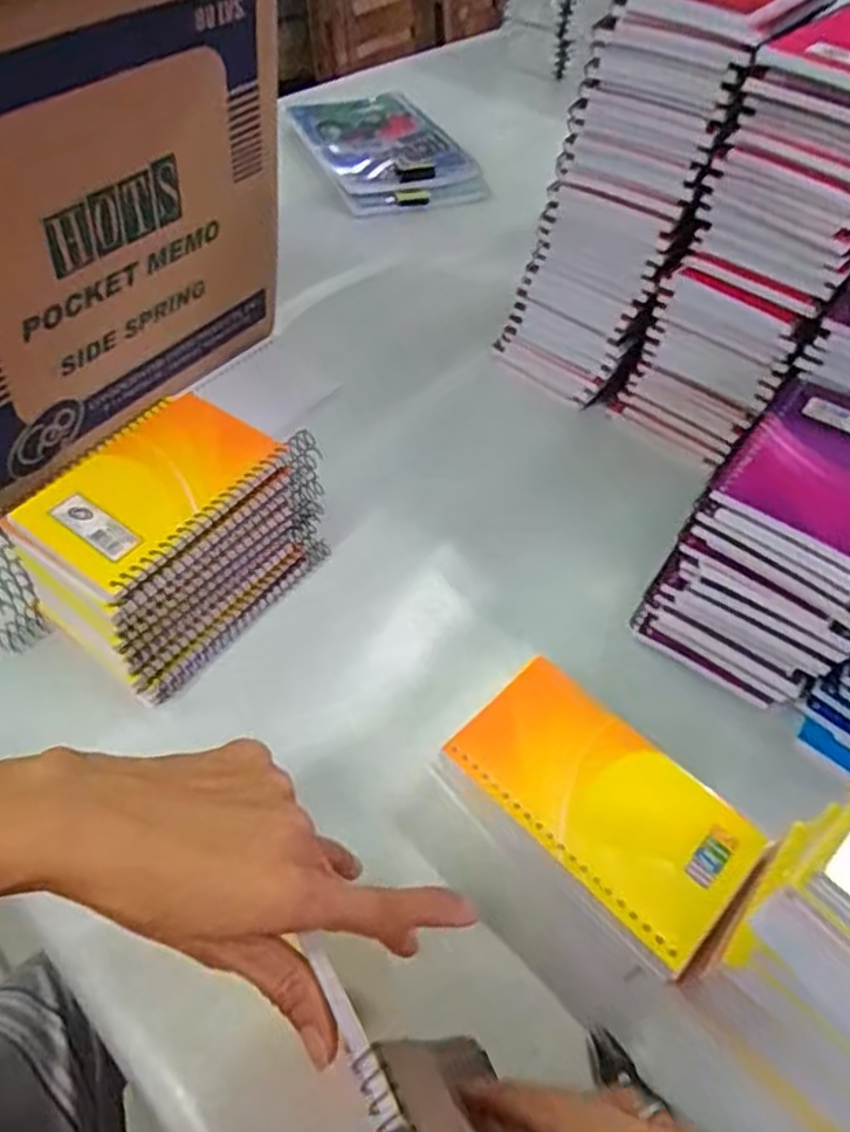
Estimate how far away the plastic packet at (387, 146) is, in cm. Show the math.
Edges: (287, 109), (487, 194)
True size ≈ 25.2 cm
Size in the image = sqrt((487 - 287)^2 + (194 - 109)^2) = 217 px
Focal length ≈ 810 px
Depth = focal length * true size / size in the image = 810 * 25.2 / 217 = 94.1 cm
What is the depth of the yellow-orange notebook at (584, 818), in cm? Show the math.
Edges: (496, 693), (724, 919)
True size ≈ 15.7 cm
Size in the image = sqrt((724 - 496)^2 + (919 - 693)^2) = 321 px
Depth = focal length * true size / size in the image = 810 * 15.7 / 321 = 39.6 cm
